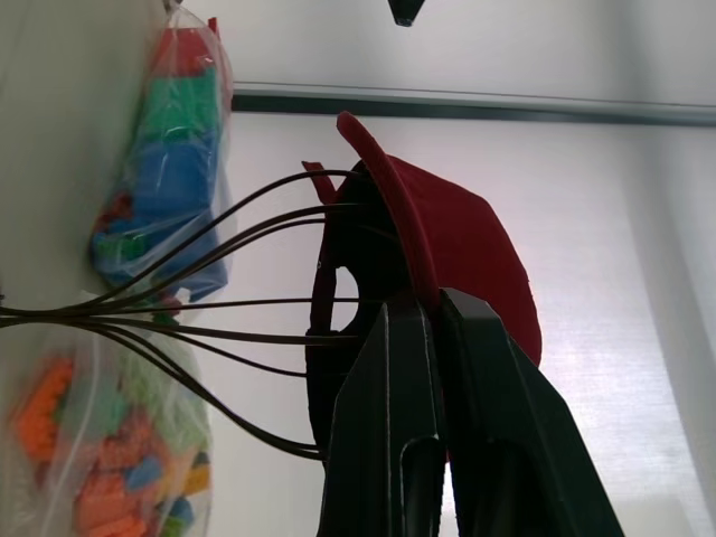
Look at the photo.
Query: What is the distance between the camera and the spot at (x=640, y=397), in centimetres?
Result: Close to 66.4 centimetres.
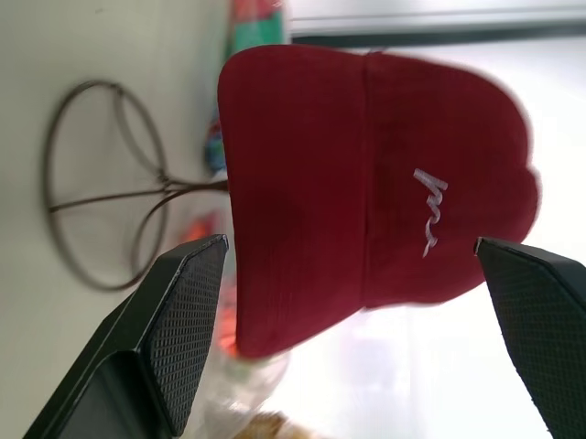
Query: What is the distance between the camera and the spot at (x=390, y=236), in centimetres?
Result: Close to 15.9 centimetres.
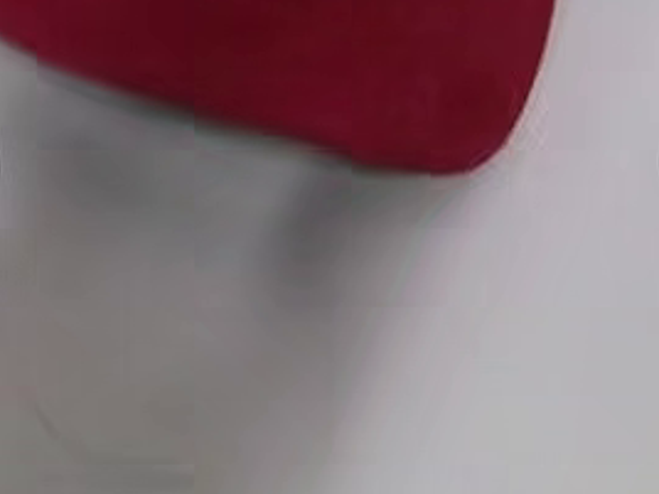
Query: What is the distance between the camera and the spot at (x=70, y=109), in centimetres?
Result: Close to 19.7 centimetres.
